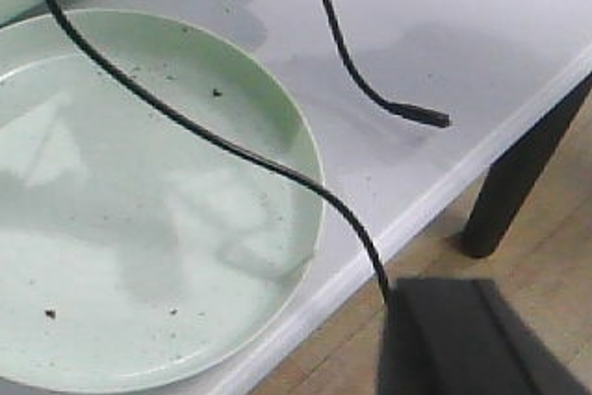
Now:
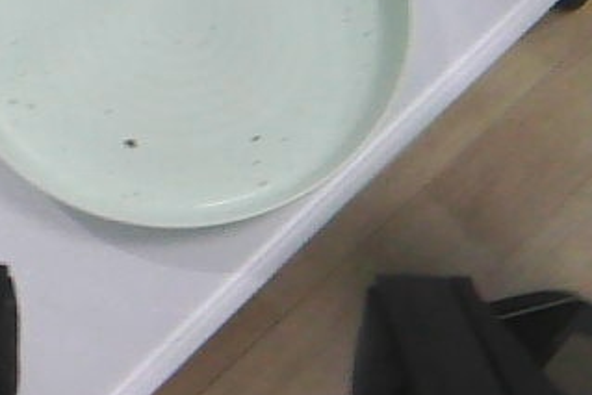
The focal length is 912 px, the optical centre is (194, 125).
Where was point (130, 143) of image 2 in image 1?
[51, 313]
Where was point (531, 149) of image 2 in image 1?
out of view
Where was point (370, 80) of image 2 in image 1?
[285, 261]
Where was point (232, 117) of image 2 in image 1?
[153, 291]
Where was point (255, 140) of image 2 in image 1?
[174, 313]
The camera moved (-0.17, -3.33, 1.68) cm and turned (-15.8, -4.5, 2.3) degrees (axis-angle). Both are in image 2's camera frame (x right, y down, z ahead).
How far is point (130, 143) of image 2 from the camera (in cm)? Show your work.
In image 1: (51, 313)
Lens distortion: small
Without the rotation = (51, 313) rotated by (15.8, 4.5, -2.3) degrees = (128, 62)
Parallax in y = 62 - 143 = -81 px
Pixels from centre = 62 - 125 = -63 px
Depth = (focal length * move down - pixels from centre * move ahead) / parallax = (912 * (-3.33) - (-63) * 1.68) / (-81) = (-3036.96 - (-105.84)) / (-81) = -2931.12 / (-81) = 36.2 cm
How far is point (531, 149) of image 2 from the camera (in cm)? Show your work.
In image 1: out of view, so can't triangulate
Depth by eye ~ 115.3 cm
